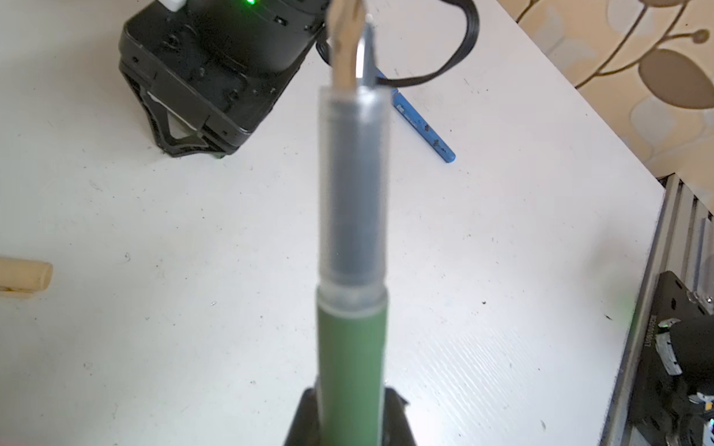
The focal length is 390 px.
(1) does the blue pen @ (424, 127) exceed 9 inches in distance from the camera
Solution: Yes
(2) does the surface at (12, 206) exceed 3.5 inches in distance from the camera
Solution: Yes
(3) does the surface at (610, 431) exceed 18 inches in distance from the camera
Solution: No
